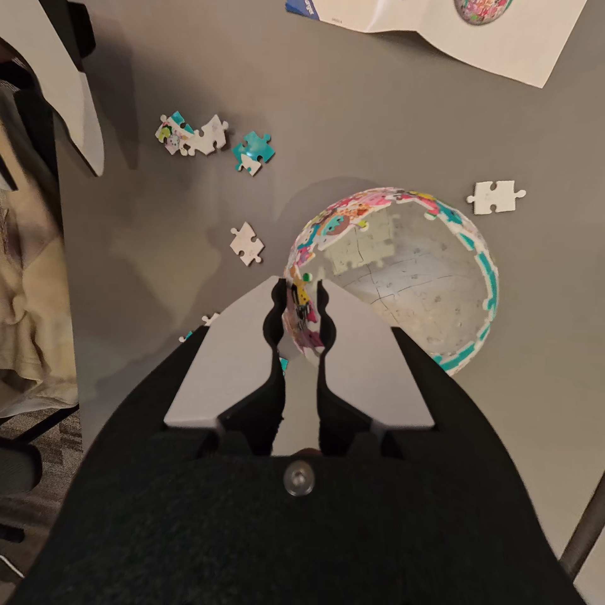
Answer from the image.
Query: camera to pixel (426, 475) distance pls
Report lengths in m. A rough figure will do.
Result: 0.05 m
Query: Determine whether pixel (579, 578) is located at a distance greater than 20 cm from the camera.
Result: Yes
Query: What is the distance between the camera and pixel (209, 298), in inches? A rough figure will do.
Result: 10 in
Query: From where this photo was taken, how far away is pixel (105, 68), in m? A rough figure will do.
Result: 0.22 m
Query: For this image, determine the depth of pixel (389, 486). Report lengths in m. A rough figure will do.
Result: 0.05 m
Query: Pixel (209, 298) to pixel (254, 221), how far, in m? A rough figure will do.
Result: 0.09 m
